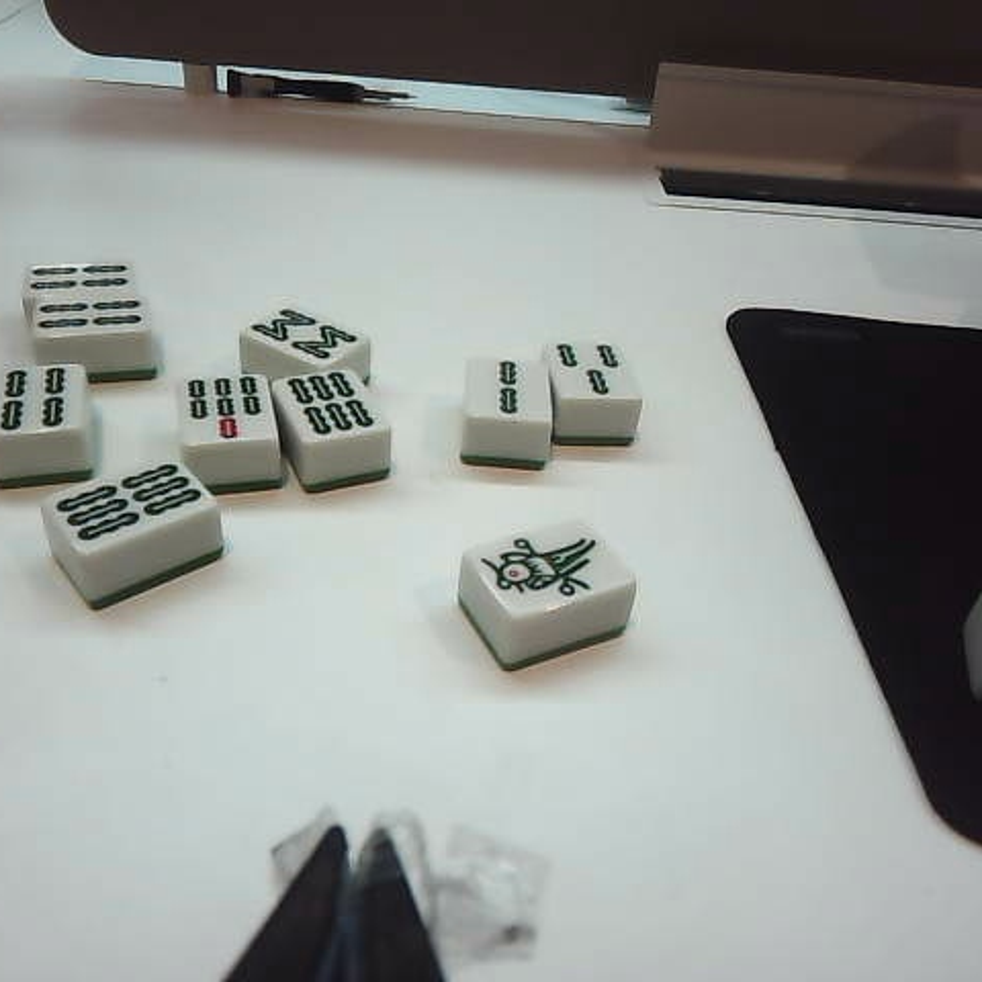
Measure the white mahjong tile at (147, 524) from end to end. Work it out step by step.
True span ≈ 4.9 cm
Opposite edges: (55, 559), (216, 499)
Span in pixels = √((216 - 55)² + (559 - 499)²) = 172 px
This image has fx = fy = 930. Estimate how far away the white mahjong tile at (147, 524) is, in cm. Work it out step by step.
Distance = focal length × true span / span in pixels = 930 × 4.9 / 172 = 26.5 cm
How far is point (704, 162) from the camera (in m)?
0.647
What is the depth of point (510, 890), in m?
0.217
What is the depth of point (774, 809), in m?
0.239
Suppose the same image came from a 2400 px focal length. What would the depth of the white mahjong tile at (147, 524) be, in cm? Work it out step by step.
Distance = focal length × true span / span in pixels = 2400 × 4.9 / 172 = 68.4 cm
